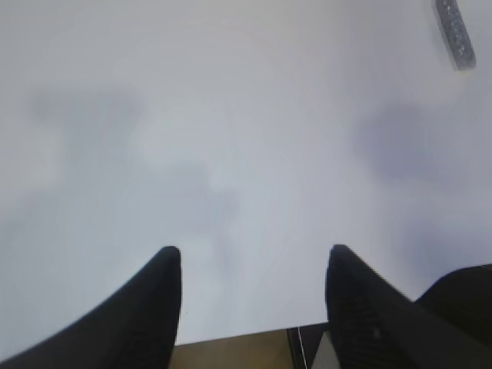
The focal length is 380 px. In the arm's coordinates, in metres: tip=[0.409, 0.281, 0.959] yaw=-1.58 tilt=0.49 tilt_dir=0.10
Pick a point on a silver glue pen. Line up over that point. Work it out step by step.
Silver glue pen: at (455, 31)
Going straight down, the gripper lands at: (263, 238)
Error right in the image ≈ 0.159 m
Error up in the image ≈ 0.174 m
Image right, in the arm's axes = (cos(yaw), sin(yaw)) = (cos(-1.58), sin(-1.58)) = (-0.009, -1.000)
Image up, in the arm's axes = (-sin(yaw), cos(yaw)) = (1.000, -0.009)
Move = error right · image right + error up · image up = 0.159 · (-0.009, -1.000) + 0.174 · (1.000, -0.009) = (0.173, -0.161) m
Goal = tip + move = (0.409, 0.281) + (0.173, -0.161) = (0.582, 0.120) m
Length of the move = √(0.173² + (-0.161)²) = 0.236 m
Already lined up (within 0.02 m)? 0.236 ≥ 0.02, so no
